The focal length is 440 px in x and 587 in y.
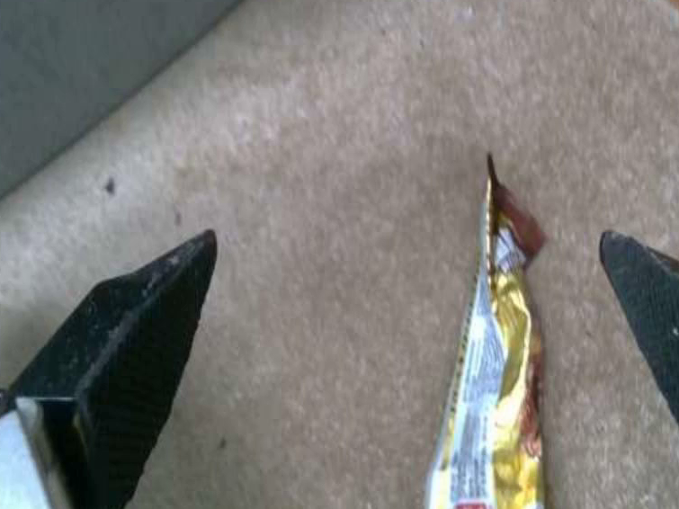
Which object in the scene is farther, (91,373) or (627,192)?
(627,192)

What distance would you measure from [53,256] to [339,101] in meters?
0.262

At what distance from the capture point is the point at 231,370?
0.310 meters

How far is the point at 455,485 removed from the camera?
0.231m

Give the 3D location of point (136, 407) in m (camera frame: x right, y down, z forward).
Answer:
(-0.038, 0.022, 0.085)

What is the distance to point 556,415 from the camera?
24.6cm

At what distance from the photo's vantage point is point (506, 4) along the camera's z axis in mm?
347

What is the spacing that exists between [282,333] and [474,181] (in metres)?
0.157

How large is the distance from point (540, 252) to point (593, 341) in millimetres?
51

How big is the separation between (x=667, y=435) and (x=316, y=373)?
0.207 meters

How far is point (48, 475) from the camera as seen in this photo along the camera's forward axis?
67 mm

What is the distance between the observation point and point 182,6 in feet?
1.334

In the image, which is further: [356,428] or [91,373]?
[356,428]

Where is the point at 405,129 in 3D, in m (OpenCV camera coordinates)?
(0.051, -0.073, 0.334)

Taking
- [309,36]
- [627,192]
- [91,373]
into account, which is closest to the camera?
[91,373]

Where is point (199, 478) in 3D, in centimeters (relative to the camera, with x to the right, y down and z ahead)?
(-9.1, 11.0, 29.3)

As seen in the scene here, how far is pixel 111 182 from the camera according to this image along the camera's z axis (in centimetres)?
39.5

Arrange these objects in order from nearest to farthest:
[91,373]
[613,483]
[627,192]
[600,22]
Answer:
[91,373] → [613,483] → [627,192] → [600,22]

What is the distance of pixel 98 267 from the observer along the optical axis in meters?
0.368

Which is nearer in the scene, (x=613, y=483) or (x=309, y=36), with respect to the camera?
(x=613, y=483)

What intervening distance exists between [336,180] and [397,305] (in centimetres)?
9.1

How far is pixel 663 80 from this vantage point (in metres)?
0.291

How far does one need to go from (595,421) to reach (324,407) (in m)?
0.162
